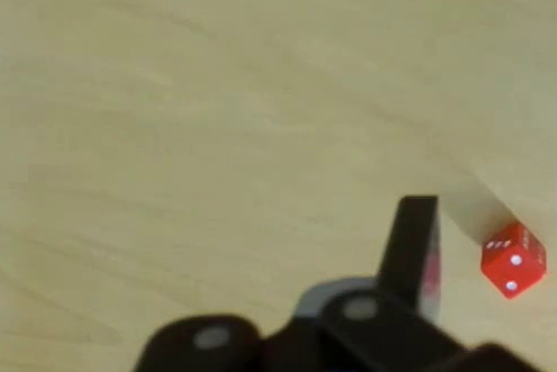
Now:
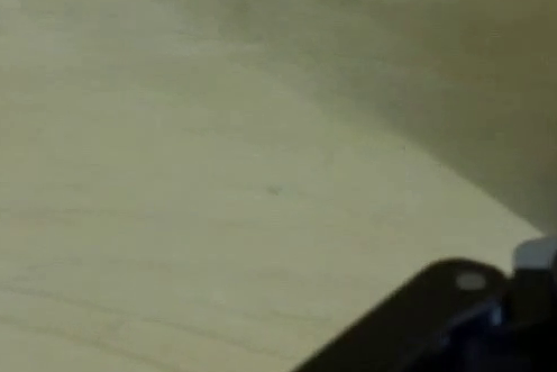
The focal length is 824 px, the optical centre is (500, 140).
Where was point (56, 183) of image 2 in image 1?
[171, 195]
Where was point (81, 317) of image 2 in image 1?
[170, 279]
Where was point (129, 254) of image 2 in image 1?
[210, 245]
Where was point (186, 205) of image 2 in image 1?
[254, 220]
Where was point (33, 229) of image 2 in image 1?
[149, 220]
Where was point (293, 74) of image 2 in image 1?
[338, 152]
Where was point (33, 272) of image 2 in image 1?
[143, 247]
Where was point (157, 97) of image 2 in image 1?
[249, 153]
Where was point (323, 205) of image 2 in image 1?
[343, 232]
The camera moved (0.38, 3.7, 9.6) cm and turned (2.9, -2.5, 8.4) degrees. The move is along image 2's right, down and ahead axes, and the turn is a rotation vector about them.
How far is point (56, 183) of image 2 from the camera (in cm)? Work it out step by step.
Same point in image 1: (171, 195)
Lens distortion: small
With the camera's turn undone = (171, 195) rotated by (-2.9, 2.5, -8.4) degrees = (224, 280)
Shift in x = 224 - 56 = 168 px
Pixels from centre = 224 - 500 = -276 px
Depth = (focal length × move right - pixels from centre × move ahead) / shift = (824 × 0.38 - (-276) × 9.6) / 168 = (313.12 - (-2649.6)) / 168 = 2962.72 / 168 = 17.6 cm
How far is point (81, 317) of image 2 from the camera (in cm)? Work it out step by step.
Same point in image 1: (170, 279)
Lens distortion: small
With the camera's turn undone = (170, 279) rotated by (-2.9, 2.5, -8.4) degrees = (234, 364)
Shift in x = 234 - 81 = 153 px
Pixels from centre = 234 - 500 = -266 px
Depth = (focal length × move right - pixels from centre × move ahead) / shift = (824 × 0.38 - (-266) × 9.6) / 153 = (313.12 - (-2553.6)) / 153 = 2866.72 / 153 = 18.7 cm
